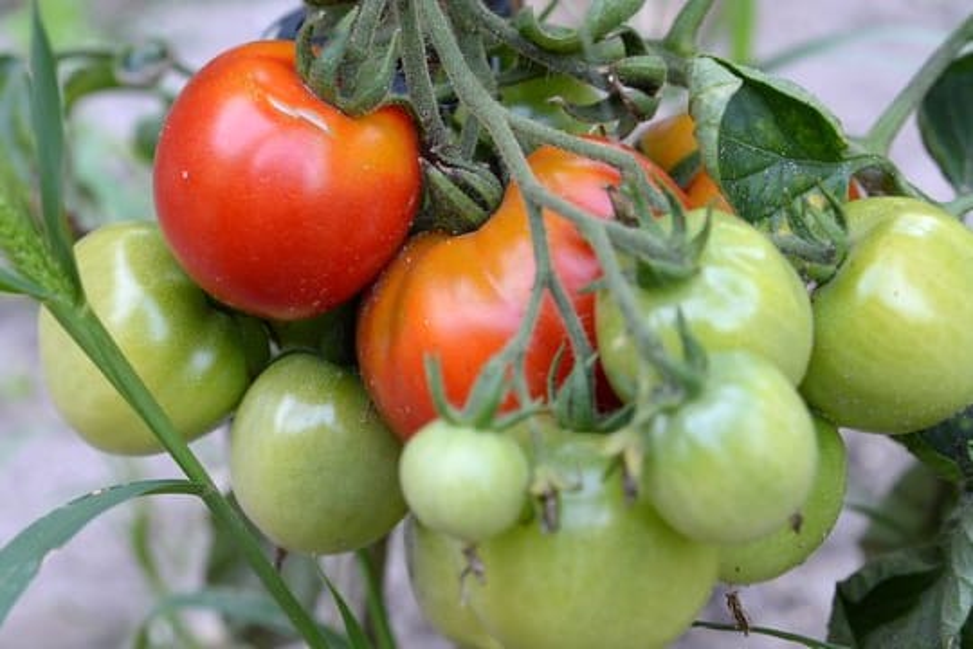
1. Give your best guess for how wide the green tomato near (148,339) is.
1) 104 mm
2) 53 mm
2)
